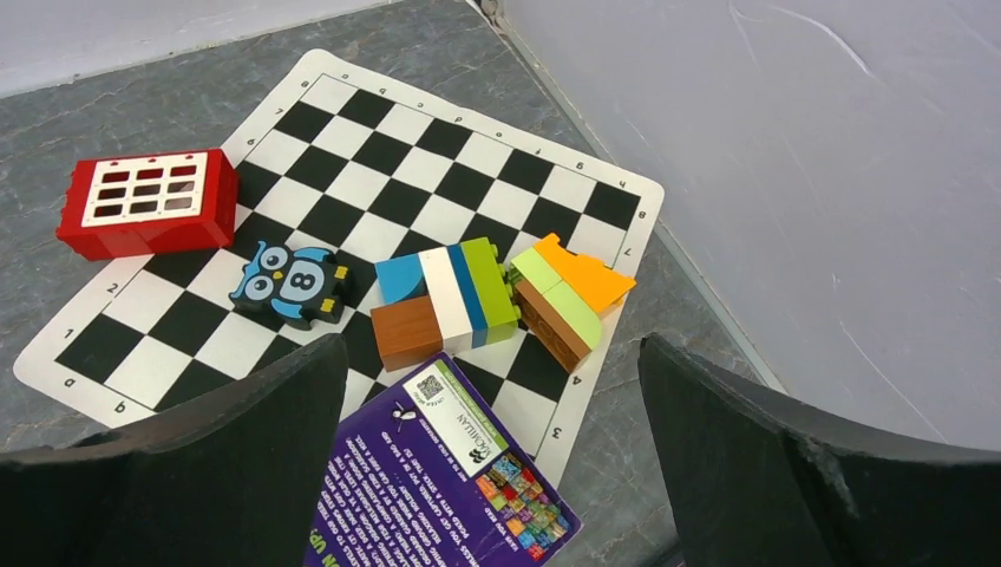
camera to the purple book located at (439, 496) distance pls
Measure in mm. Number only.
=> 277
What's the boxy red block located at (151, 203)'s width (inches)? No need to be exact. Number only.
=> 3
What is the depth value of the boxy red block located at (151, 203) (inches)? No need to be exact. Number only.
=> 13
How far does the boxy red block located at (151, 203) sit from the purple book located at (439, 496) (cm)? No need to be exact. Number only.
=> 27
